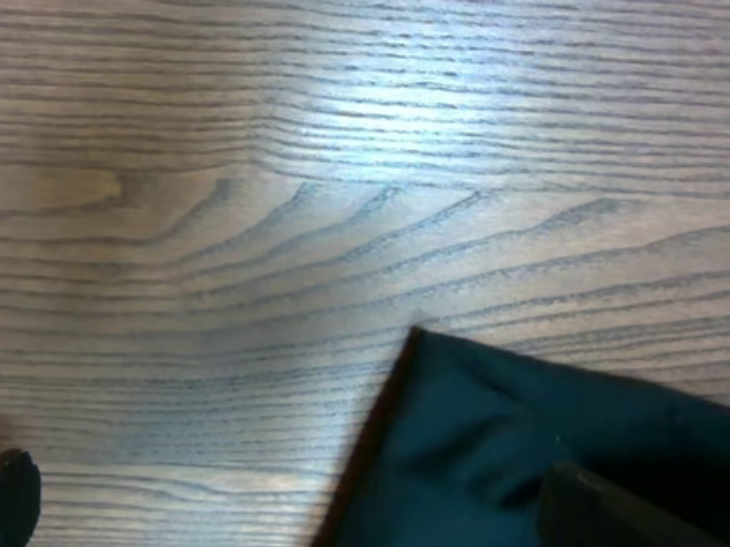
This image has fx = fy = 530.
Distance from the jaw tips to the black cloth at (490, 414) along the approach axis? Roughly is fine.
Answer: ~11 cm
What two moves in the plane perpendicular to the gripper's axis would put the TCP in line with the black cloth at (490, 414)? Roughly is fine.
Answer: 8 cm to the right / 7 cm down
